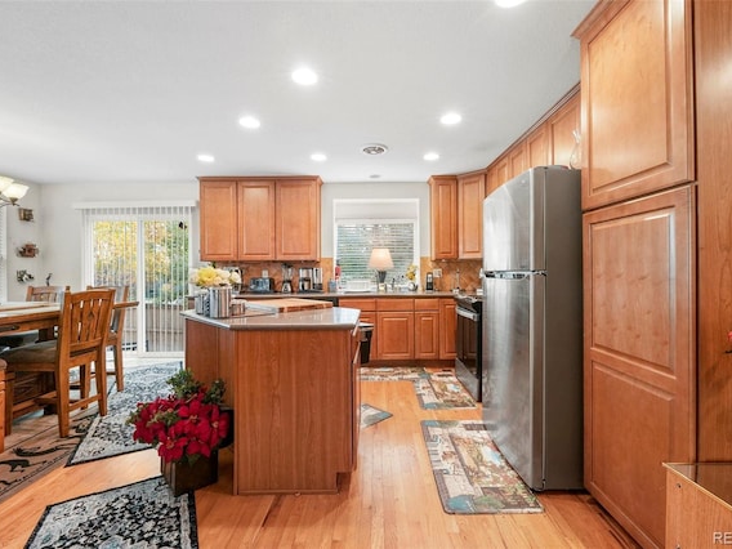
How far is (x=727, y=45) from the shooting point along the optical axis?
1.13 metres

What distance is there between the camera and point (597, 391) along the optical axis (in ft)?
5.38

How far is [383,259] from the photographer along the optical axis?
4.64 m

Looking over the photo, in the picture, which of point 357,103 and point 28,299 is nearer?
point 357,103

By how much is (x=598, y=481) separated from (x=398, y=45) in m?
2.37

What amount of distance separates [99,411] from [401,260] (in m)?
3.48

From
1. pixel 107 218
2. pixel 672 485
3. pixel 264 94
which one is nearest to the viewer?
pixel 672 485

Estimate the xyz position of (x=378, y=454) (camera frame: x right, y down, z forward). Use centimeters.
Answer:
(8, 112, 228)

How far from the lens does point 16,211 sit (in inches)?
191

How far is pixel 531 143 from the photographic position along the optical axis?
3022 mm

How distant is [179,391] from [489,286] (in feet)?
6.41

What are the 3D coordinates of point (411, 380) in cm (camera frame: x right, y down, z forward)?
(49, 112, 383)

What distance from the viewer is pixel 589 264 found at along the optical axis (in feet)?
5.51

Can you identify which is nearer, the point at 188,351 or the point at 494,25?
the point at 494,25

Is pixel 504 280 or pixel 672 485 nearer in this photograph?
pixel 672 485

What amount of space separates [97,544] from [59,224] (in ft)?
16.5

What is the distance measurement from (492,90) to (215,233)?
11.8 ft

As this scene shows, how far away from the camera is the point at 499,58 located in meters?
2.01

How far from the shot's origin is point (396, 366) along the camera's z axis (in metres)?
4.44

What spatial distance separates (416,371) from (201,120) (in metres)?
3.25

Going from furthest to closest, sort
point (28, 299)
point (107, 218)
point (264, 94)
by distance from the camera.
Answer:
point (107, 218) → point (28, 299) → point (264, 94)

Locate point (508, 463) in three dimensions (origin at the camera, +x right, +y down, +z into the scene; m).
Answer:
(0.84, 1.11, 2.11)

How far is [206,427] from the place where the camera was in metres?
1.88
